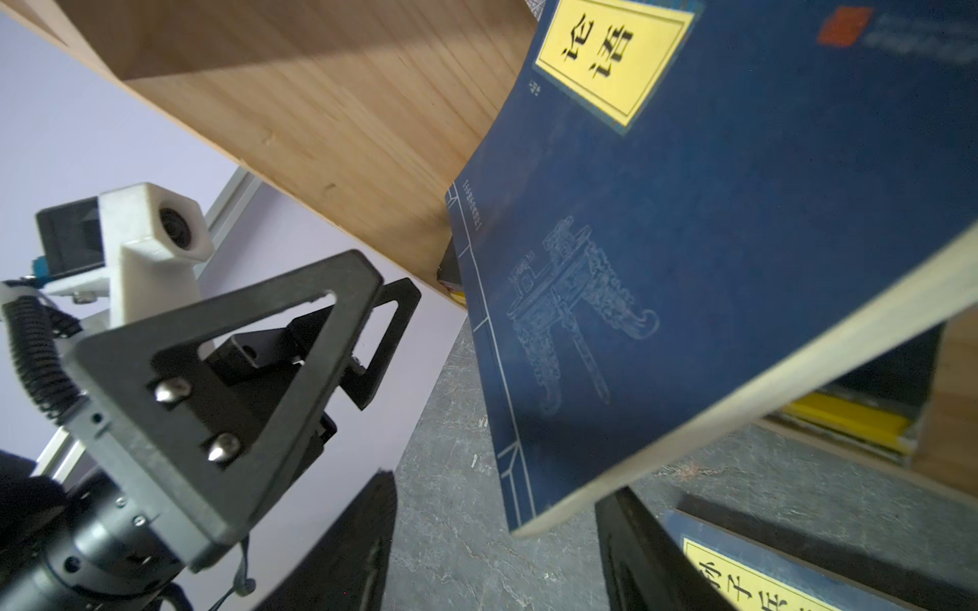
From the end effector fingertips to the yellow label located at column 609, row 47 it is 140mm.
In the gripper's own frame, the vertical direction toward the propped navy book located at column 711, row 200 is up.
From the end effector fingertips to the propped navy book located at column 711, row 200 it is 87mm.
